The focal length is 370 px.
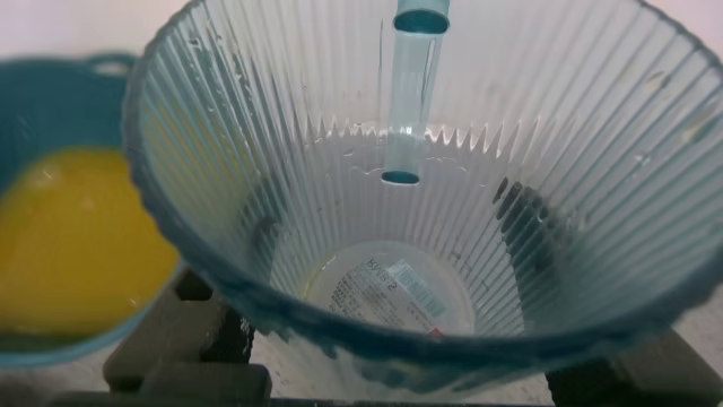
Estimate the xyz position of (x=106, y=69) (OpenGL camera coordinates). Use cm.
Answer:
(-18.9, 10.4, -27.3)

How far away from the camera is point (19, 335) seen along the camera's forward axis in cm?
22.3

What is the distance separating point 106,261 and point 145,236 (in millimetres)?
31

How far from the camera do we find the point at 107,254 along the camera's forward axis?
27.7 cm

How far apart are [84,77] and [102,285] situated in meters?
0.16

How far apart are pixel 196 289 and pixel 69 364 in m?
0.23

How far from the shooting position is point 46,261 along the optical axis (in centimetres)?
26.8

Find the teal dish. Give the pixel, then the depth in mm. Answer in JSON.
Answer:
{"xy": [68, 85], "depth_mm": 277}

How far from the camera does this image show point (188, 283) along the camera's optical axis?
0.270ft

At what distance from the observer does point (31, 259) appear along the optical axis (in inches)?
10.52

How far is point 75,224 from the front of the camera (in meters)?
0.29

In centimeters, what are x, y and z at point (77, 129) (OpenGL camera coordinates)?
(-23.2, 6.4, -29.9)

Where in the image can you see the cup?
(452, 226)

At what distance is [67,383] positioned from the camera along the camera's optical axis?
9.01 inches

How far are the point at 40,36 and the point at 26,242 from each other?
245 mm

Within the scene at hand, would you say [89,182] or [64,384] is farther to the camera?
[89,182]

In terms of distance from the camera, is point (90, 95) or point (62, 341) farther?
point (90, 95)

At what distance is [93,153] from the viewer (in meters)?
0.31
